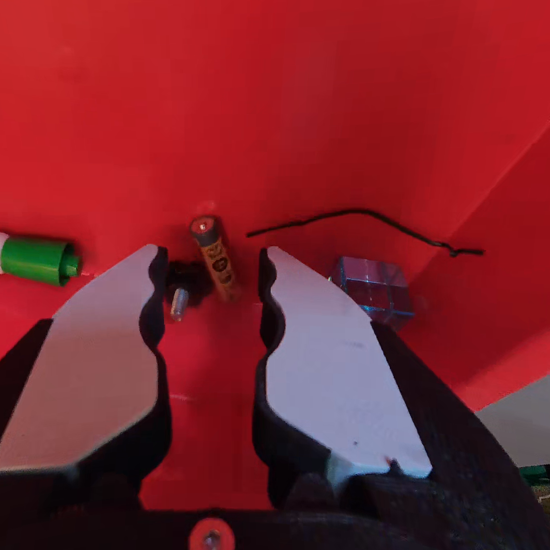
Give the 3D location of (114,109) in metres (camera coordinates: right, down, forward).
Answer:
(-0.048, -0.049, 0.108)

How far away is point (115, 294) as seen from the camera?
0.10 meters

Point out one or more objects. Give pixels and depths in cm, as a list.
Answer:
- glossy red plastic bin (302, 16): 9.5 cm

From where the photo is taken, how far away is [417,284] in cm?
16.4

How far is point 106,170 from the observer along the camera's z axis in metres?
0.12

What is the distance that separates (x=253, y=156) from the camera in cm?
12.3

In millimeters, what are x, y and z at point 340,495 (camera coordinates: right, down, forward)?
(10, 37, 68)

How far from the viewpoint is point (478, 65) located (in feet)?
0.35

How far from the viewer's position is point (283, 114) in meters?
0.11

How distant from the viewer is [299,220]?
14.3 centimetres

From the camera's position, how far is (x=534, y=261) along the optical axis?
0.389ft

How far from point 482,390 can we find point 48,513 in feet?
0.42
